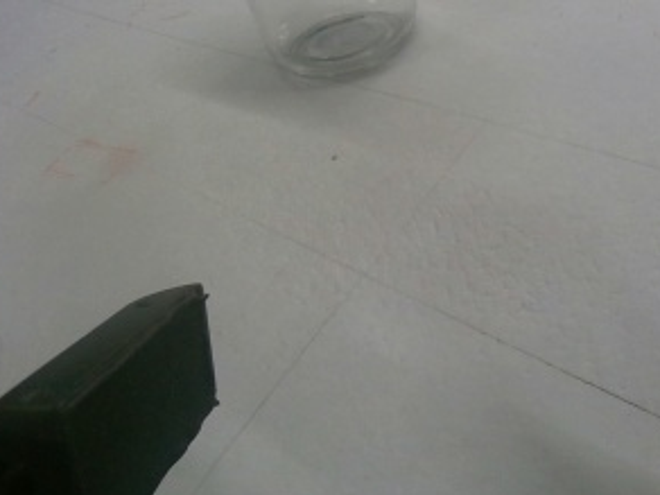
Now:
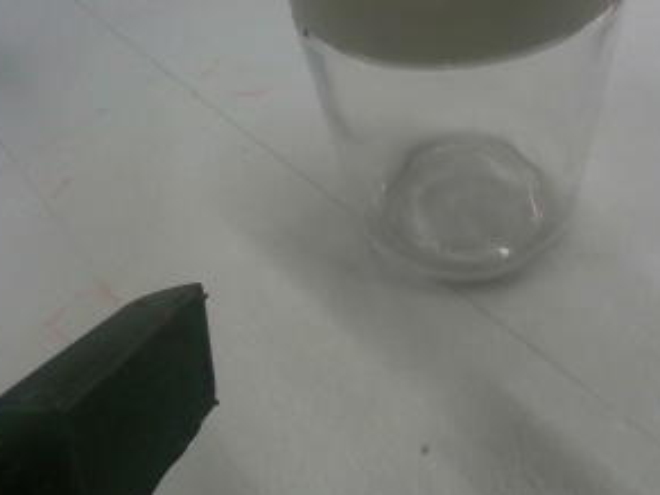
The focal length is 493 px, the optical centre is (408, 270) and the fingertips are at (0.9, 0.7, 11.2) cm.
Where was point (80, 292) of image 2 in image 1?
[68, 147]
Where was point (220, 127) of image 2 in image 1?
[155, 40]
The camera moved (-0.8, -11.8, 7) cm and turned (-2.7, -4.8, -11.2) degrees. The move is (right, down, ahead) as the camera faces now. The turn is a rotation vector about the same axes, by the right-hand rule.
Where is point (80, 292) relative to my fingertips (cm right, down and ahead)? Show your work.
In image 1: (68, 147)
Lens distortion: small
Without the rotation = (68, 147) rotated by (2.7, 4.8, 11.2) degrees = (152, 71)
Disparity in y = 71 − 292 = -221 px
Pixels from centre = 71 − 270 = -199 px
Depth = (focal length × move down − pixels from centre × move ahead) / disparity = (493 × (-11.8) − (-199) × 7) / (-221) = (-5817.4 − (-1393)) / (-221) = -4424.4 / (-221) = 20.0 cm
Right of the camera = (x − centre x) × depth / focal length = (80 − 408) × 20.0 / 493 = -13.3 cm
Down from the camera = (y − centre y) × depth / focal length = (292 − 270) × 20.0 / 493 = 0.9 cm
From the fingertips = (right, down, depth) − fingertips = (-13.3, 0.9, 20.0) − (0.9, 0.7, 11.2) = (-14.2, 0.2, 8.8) cm
Is that point where the fingertips would close? no
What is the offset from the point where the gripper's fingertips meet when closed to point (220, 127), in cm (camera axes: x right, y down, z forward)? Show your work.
In image 1: (155, 40)
Lens distortion: small
Without the rotation = (155, 40) rotated by (2.7, 4.8, 11.2) degrees = (250, -21)
Disparity in y = -21 − 127 = -148 px
Pixels from centre = -21 − 270 = -291 px
Depth = (focal length × move down − pixels from centre × move ahead) / disparity = (493 × (-11.8) − (-291) × 7) / (-148) = (-5817.4 − (-2037)) / (-148) = -3780.4 / (-148) = 25.5 cm
Right of the camera = (x − centre x) × depth / focal length = (220 − 408) × 25.5 / 493 = -9.7 cm
Down from the camera = (y − centre y) × depth / focal length = (127 − 270) × 25.5 / 493 = -7.4 cm
From the fingertips = (right, down, depth) − fingertips = (-9.7, -7.4, 25.5) − (0.9, 0.7, 11.2) = (-10.6, -8.1, 14.3) cm
Is that point where the fingertips would close? no
